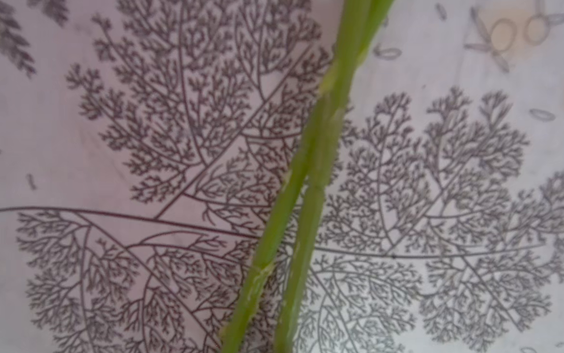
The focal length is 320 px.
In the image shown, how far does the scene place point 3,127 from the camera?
68 mm

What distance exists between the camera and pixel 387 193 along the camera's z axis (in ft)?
0.283

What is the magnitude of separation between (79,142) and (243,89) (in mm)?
38

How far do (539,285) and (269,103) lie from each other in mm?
98

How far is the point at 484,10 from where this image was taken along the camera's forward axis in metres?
0.081

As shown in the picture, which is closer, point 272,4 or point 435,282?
point 272,4

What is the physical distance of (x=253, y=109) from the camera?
76 mm

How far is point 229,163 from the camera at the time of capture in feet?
0.255

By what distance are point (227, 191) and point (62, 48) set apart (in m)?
0.044

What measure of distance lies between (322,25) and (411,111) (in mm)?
29

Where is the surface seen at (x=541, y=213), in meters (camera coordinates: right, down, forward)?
(0.074, 0.010, 0.095)

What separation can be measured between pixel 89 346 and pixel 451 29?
117 millimetres

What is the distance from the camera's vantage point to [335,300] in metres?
0.090

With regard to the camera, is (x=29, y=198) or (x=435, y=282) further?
(x=435, y=282)

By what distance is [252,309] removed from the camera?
0.279ft

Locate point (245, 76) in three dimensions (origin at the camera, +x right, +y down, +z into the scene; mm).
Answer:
(-9, -21, 75)

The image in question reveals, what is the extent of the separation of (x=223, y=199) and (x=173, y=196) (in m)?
0.012

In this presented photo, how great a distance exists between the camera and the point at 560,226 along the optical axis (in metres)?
0.098

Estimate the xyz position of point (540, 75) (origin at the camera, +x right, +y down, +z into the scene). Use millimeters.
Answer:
(65, -23, 87)

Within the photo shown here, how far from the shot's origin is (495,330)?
102 millimetres
